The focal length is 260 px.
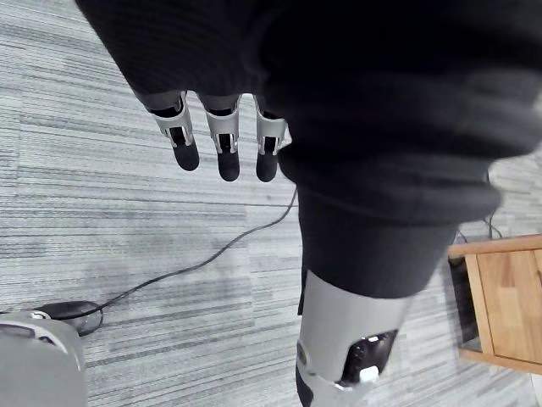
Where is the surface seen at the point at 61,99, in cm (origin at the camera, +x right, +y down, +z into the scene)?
(-45.5, -23.6, 53.9)

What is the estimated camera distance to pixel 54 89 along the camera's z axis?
1.762ft

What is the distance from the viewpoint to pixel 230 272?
2.107 feet

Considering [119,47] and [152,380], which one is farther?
[152,380]

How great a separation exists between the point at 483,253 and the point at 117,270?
118.2 cm

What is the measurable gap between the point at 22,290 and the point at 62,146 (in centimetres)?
28.6

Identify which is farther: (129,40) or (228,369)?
(228,369)

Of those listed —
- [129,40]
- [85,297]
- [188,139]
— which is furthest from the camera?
[85,297]

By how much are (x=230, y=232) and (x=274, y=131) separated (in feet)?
1.773

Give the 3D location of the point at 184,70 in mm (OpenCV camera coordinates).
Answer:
(-27, -41, 75)

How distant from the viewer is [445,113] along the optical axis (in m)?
0.047

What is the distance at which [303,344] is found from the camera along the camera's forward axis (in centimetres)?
8.4

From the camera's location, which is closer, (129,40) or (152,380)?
(129,40)

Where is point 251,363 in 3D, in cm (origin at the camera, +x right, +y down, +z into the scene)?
(-6.3, 37.0, 62.9)

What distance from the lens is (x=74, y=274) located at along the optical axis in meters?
0.505

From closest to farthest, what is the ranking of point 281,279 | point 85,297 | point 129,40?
point 129,40 → point 85,297 → point 281,279

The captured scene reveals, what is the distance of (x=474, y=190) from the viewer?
2.13 inches

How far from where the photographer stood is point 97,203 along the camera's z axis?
0.539 metres

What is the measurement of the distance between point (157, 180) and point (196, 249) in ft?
0.608

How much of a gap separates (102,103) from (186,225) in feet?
1.071

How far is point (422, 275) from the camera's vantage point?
0.068 m

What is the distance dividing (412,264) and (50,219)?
0.649 meters

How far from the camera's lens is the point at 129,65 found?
0.246 feet
